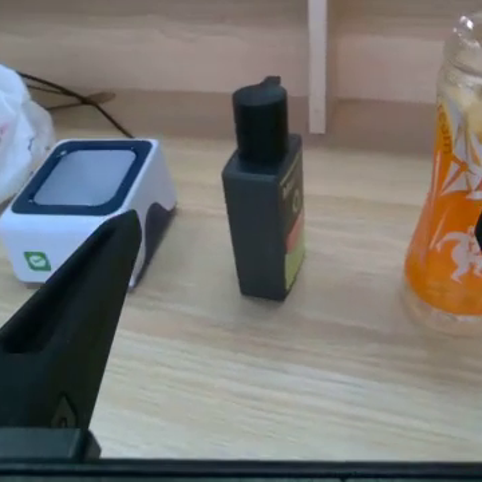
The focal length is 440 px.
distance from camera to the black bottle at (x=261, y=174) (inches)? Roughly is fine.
10 in
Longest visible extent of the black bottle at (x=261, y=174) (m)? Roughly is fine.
0.14 m
